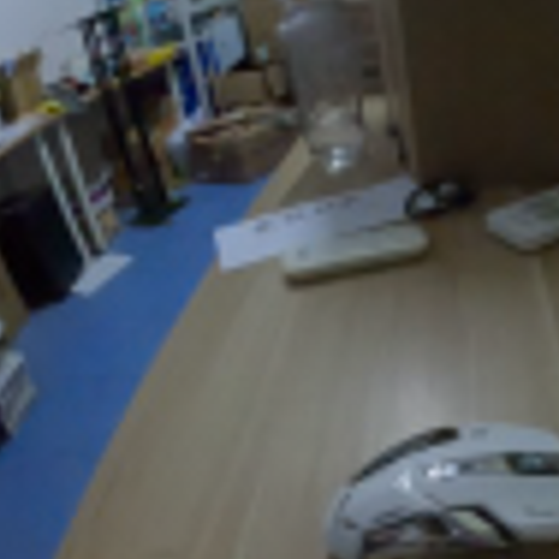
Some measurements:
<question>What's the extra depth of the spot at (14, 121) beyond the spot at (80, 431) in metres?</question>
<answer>~0.69m</answer>
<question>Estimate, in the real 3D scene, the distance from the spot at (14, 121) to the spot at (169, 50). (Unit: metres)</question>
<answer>~1.11m</answer>
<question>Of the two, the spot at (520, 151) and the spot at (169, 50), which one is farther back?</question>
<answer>the spot at (169, 50)</answer>
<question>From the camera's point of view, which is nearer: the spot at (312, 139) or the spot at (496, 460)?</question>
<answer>the spot at (496, 460)</answer>
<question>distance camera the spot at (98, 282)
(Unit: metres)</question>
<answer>~2.21m</answer>
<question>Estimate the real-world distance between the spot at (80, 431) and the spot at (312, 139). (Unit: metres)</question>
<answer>~1.19m</answer>
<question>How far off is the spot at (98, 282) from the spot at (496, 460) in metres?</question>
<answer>~2.21m</answer>
